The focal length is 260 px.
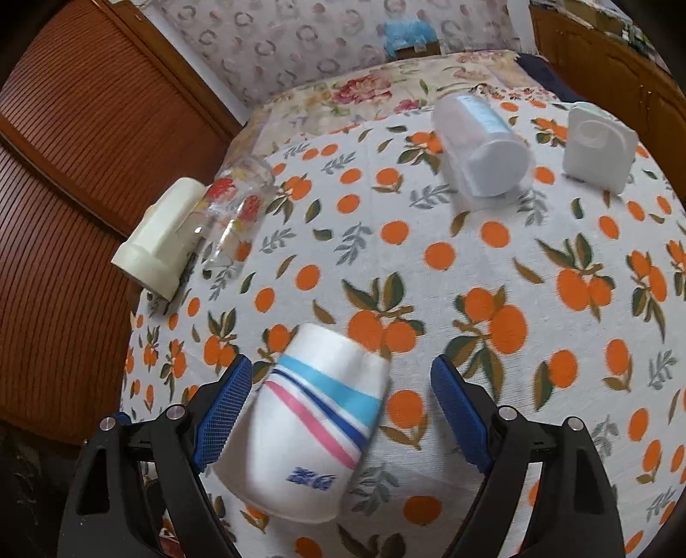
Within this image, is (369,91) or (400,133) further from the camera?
(369,91)

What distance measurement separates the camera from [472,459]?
0.067m

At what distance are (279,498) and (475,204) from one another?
208mm

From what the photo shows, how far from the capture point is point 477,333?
13.4 centimetres

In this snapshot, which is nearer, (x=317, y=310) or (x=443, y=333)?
(x=443, y=333)

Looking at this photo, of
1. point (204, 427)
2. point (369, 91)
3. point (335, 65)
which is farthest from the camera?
point (335, 65)

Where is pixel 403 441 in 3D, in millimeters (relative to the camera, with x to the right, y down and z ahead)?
(34, 83, 125)

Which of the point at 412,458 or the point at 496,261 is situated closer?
the point at 412,458

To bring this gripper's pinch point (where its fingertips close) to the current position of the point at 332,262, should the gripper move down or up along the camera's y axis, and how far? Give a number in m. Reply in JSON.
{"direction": "up", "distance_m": 0.057}

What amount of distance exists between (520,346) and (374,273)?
0.345 feet

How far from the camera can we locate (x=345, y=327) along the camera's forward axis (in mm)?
169

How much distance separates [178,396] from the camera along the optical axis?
0.208 metres

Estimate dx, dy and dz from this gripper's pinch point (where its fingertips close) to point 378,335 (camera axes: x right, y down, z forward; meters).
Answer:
(0.022, -0.008, 0.029)

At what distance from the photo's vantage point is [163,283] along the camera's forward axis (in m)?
0.234

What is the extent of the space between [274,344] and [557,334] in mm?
188

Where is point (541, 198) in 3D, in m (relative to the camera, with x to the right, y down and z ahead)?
(0.147, -0.067, 0.144)

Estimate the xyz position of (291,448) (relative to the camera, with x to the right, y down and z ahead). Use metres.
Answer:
(-0.020, 0.065, 0.092)

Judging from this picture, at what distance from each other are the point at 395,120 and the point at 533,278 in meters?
0.220

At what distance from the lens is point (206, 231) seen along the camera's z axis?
200 millimetres

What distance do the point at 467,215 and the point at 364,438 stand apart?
0.155m

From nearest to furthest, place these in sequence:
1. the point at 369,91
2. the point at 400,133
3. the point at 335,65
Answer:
1. the point at 400,133
2. the point at 369,91
3. the point at 335,65

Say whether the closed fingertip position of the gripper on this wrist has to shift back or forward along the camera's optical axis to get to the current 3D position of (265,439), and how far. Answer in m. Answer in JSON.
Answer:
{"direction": "back", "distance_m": 0.036}

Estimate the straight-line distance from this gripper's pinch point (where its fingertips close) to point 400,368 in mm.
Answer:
37

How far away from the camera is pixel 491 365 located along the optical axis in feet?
0.404

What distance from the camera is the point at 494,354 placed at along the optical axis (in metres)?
0.125

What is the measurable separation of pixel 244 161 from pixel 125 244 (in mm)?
160

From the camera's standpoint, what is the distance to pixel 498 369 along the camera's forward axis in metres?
0.121
